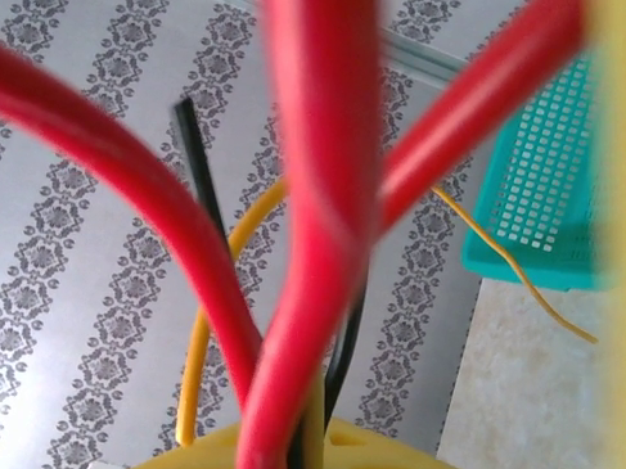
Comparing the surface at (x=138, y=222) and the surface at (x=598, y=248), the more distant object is the surface at (x=138, y=222).
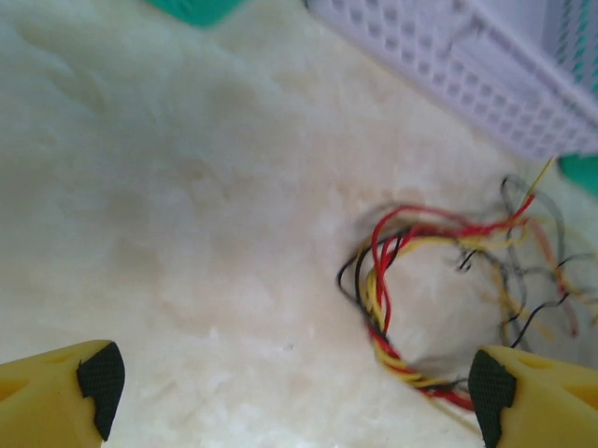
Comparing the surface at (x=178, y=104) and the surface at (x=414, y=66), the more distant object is the surface at (x=414, y=66).
